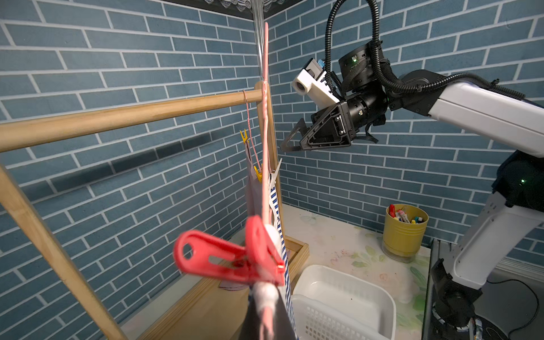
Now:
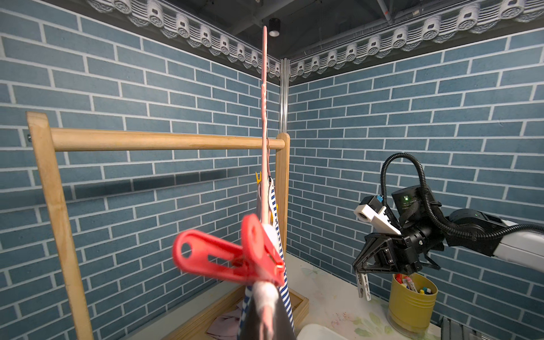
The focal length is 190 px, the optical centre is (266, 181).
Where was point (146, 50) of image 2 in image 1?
[77, 1]
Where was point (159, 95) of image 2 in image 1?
[111, 59]
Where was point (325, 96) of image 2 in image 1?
[307, 25]
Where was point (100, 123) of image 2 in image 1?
[52, 105]
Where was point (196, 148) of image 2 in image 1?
[162, 117]
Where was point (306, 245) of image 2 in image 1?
[303, 194]
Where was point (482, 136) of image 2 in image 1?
[485, 48]
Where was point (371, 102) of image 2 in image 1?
[360, 26]
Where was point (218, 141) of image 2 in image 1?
[185, 105]
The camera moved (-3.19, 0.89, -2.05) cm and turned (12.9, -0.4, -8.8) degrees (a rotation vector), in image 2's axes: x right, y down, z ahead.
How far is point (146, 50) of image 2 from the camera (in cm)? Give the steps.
In image 1: (77, 1)
Lens distortion: small, but non-square pixels can throw off triangulation
Depth by eye ≈ 53.0 cm
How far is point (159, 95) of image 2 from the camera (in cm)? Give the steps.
In image 1: (111, 59)
Lens distortion: small, but non-square pixels can throw off triangulation
Depth by eye ≈ 57.1 cm
